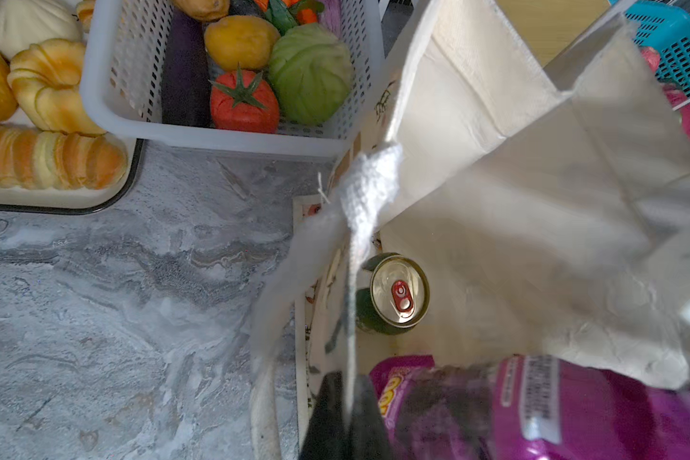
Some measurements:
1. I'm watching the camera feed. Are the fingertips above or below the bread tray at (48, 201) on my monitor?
below
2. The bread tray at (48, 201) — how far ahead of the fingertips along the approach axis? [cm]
21.5 cm
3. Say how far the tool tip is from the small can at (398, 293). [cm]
17.5 cm
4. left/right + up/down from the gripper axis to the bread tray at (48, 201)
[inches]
11.1 in left, then 1.6 in down
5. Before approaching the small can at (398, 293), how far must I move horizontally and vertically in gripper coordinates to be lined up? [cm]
4.2 cm right, then 8.6 cm down
